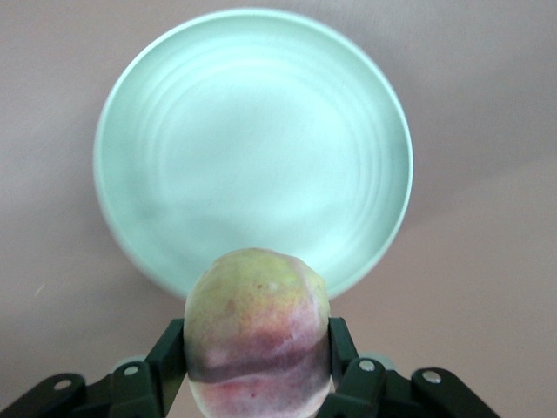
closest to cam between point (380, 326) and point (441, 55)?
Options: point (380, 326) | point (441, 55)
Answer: point (441, 55)
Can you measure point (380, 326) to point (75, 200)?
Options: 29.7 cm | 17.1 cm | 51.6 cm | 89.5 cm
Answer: 29.7 cm
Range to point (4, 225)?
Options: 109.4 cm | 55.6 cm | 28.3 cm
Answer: 28.3 cm
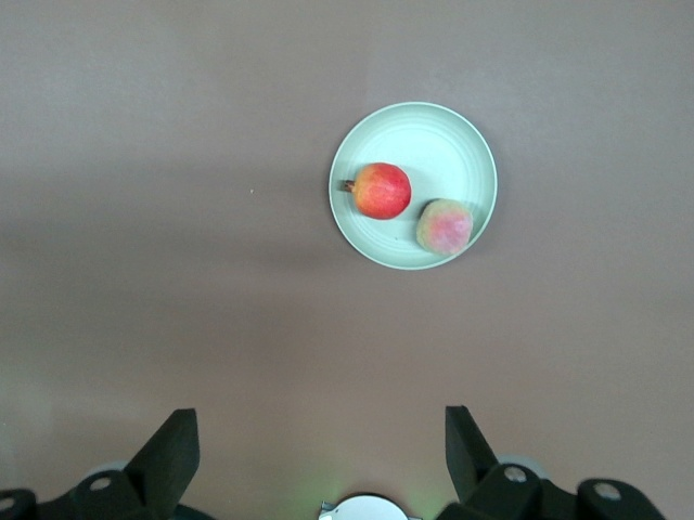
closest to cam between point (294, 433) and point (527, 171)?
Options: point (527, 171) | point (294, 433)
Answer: point (527, 171)
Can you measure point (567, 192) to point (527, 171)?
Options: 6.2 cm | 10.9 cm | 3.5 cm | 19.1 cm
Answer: 6.2 cm
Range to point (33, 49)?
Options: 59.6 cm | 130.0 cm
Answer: 59.6 cm
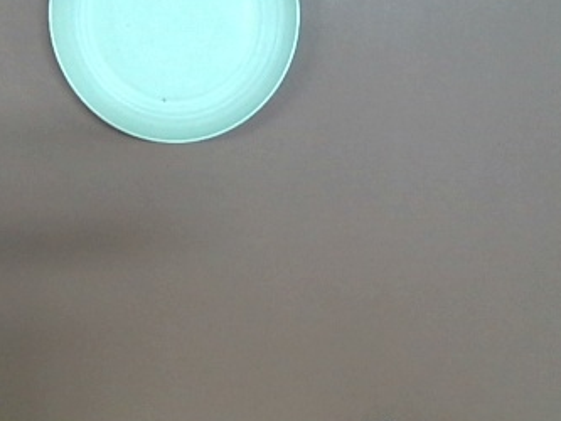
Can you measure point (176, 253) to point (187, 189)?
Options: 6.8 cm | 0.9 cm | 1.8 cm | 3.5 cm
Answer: 6.8 cm
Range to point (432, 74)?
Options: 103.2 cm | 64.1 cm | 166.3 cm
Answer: 64.1 cm
